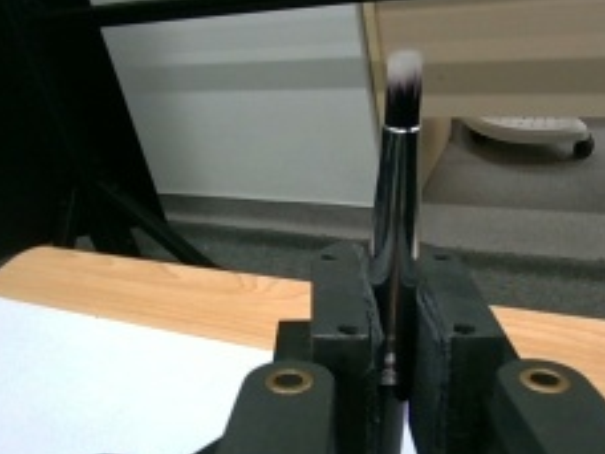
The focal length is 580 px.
Which is closer: the makeup brush seen at 396,187, the spot at 561,33?
The makeup brush seen at 396,187

What's the camera's distance to the spot at 601,367 in m?
Roughly 0.3 m

If I'm looking through this camera, how far away is the spot at 521,245 in m?
Roughly 1.4 m

Camera distance of the spot at 271,253 in m?
Roughly 1.6 m

In the actual world, the spot at 261,142 is how far from the makeup brush seen at 396,187 in m?
Roughly 1.5 m

What's the distance to the spot at 261,142 from the camera position in m?
Roughly 1.6 m

How far away does the spot at 99,155 sit from the point where this was shot in m?
Roughly 1.5 m

